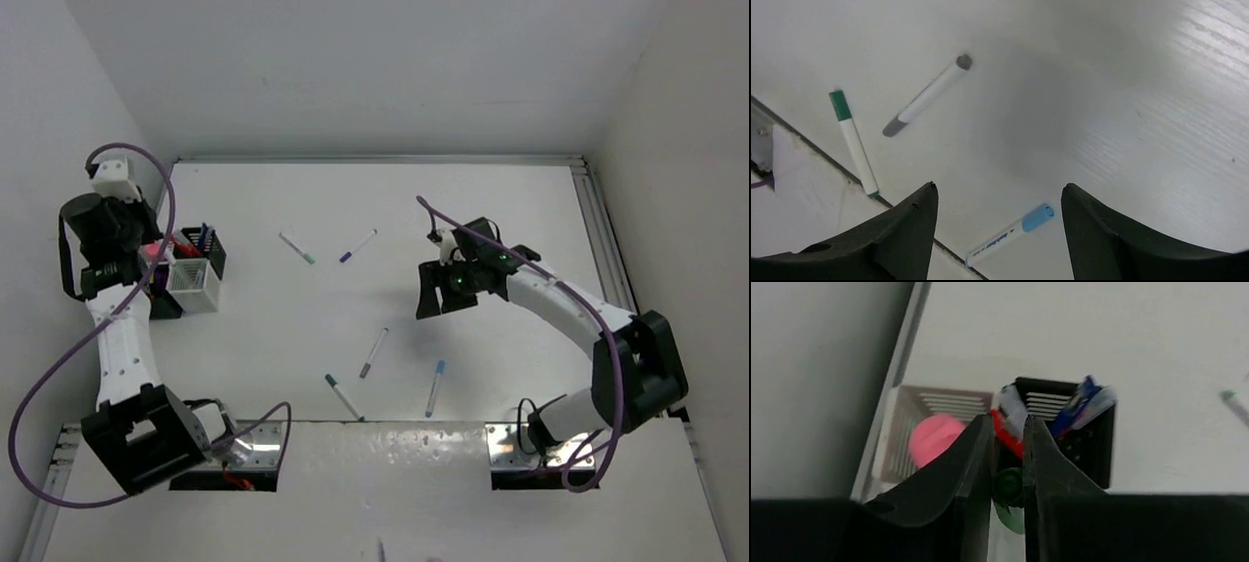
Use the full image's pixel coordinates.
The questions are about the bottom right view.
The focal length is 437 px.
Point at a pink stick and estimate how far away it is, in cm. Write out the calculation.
Pixel: (935, 439)
Edges: (911, 458), (952, 416)
Size in the image = √((952 − 911)² + (458 − 416)²) = 59 px
True size ≈ 3.9 cm
Depth = focal length × true size ÷ size in the image = 437 × 3.9 ÷ 59 = 28.9 cm
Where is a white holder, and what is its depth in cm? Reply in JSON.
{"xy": [933, 403], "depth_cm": 36.5}
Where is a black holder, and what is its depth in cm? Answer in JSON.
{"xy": [1094, 446], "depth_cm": 35.2}
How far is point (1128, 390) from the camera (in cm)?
43.9
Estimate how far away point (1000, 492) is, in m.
0.129
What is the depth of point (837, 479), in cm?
52.2
